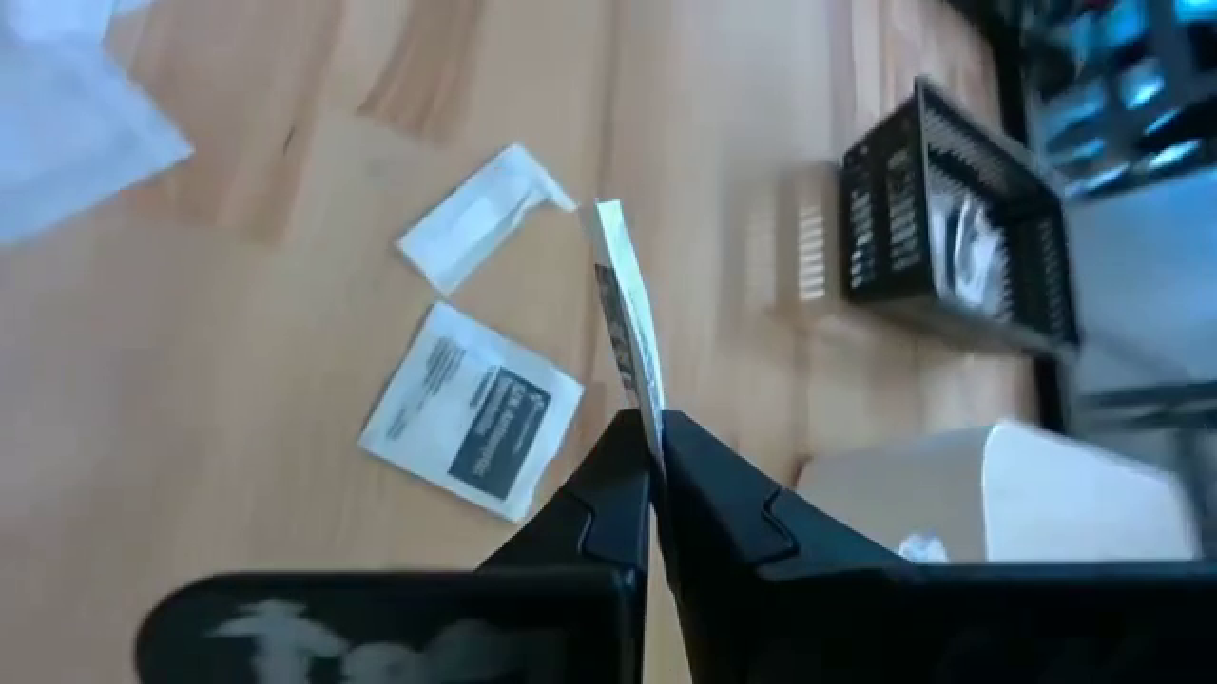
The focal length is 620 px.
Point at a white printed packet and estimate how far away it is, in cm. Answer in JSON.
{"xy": [480, 401], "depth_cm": 19.0}
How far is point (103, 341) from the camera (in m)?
0.142
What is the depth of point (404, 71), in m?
0.198
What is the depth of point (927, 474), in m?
0.212
